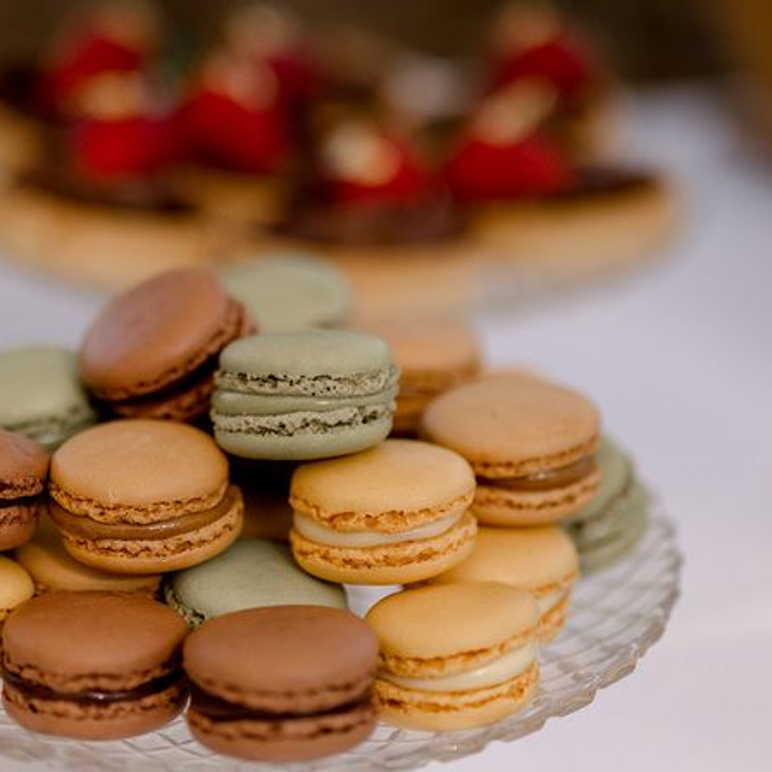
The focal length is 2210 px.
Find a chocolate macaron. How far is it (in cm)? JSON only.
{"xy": [281, 683], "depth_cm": 47.7}
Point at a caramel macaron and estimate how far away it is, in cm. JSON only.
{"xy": [143, 497], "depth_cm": 51.5}
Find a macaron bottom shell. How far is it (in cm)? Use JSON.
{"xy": [155, 548], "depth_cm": 51.7}
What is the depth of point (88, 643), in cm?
49.8
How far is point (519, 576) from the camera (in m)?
0.536
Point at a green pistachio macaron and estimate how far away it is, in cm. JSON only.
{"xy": [304, 395], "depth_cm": 52.4}
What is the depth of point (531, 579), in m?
0.536
